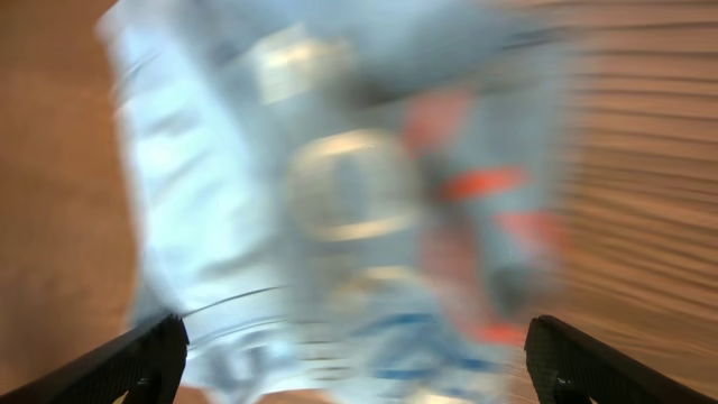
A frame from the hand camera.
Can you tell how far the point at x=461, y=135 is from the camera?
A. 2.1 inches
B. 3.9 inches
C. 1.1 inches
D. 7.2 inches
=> D.
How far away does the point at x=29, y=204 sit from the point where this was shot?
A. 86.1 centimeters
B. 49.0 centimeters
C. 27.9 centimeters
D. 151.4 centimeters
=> C.
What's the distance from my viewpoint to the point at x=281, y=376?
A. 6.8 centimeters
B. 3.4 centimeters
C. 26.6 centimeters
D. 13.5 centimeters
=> C.
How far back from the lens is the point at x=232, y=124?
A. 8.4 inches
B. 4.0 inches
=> A.
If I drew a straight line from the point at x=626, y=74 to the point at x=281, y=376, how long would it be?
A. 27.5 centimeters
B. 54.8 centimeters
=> A.
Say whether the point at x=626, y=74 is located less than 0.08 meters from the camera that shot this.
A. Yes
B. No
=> B.
